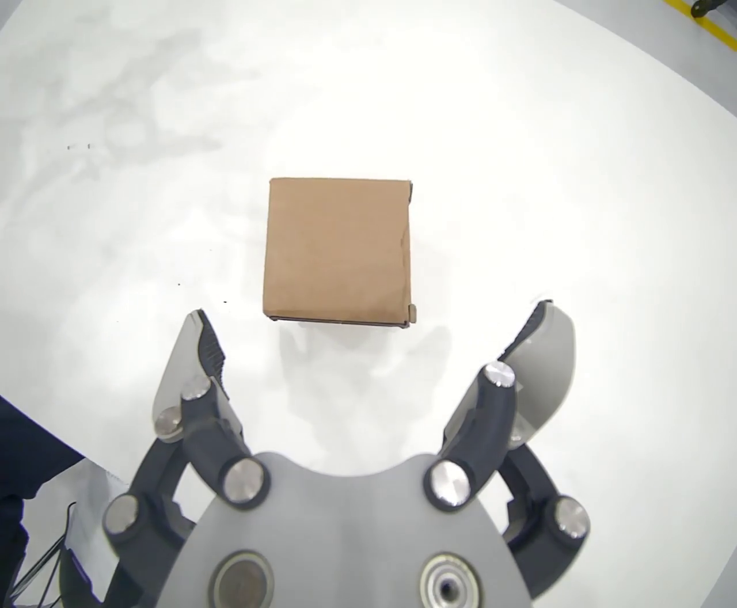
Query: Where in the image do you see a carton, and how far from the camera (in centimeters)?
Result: (338, 251), 15.6cm
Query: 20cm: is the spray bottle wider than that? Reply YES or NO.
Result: No spray bottle in view
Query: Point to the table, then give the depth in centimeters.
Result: (519, 173), 24.1cm
